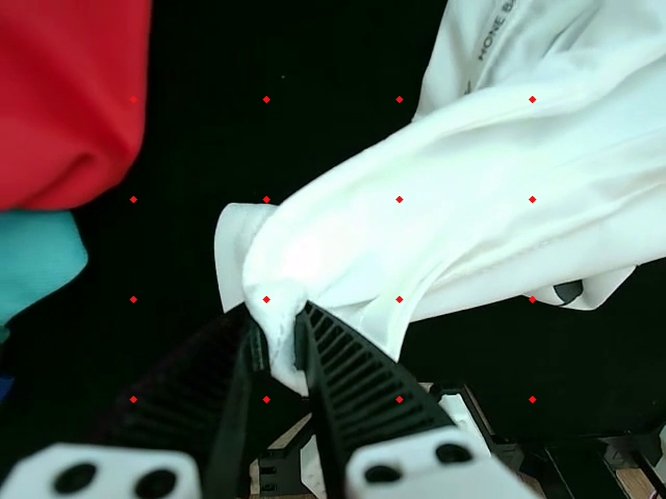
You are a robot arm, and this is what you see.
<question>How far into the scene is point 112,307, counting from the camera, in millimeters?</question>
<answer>approx. 233 millimetres</answer>
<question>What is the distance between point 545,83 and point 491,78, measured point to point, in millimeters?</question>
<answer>approx. 17 millimetres</answer>
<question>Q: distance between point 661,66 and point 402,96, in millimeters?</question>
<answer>approx. 90 millimetres</answer>
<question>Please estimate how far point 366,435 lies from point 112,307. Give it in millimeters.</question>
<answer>approx. 189 millimetres</answer>
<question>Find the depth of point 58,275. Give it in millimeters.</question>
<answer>approx. 206 millimetres</answer>
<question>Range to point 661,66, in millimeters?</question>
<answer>approx. 162 millimetres</answer>
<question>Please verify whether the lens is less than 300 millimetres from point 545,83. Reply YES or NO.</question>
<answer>YES</answer>
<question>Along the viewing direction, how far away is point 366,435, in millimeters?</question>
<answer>approx. 83 millimetres</answer>
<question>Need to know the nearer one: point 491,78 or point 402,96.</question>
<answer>point 491,78</answer>
